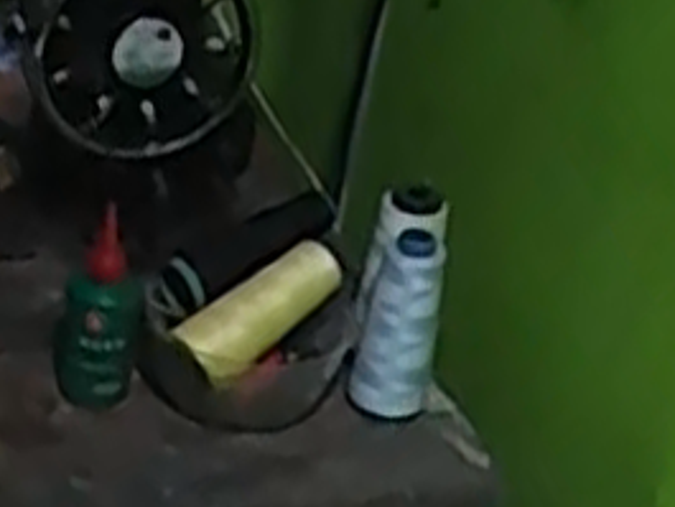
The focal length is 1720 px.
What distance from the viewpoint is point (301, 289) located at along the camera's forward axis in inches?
40.42

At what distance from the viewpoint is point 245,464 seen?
3.188 ft

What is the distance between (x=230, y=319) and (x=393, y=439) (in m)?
0.120

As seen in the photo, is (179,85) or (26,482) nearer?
(26,482)

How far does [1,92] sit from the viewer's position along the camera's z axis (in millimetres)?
1341

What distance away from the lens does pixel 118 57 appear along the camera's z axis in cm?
103.2

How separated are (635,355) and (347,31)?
47.0cm

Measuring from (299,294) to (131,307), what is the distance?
0.104 meters

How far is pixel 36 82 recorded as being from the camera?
1038 millimetres

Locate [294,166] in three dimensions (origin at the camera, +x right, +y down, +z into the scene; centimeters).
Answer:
(-3.1, -6.0, 120.4)

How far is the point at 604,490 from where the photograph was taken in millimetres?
956

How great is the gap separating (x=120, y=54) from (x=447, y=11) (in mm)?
264

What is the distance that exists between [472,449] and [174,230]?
251 mm

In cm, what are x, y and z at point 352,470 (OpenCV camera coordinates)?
(0.9, 12.4, 98.8)

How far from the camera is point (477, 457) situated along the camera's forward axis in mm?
1022

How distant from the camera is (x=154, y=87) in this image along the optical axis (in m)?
1.061

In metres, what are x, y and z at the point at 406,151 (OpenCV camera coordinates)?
(0.046, -0.069, 1.176)

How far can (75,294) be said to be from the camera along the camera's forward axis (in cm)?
97.6

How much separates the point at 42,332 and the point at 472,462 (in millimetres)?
269
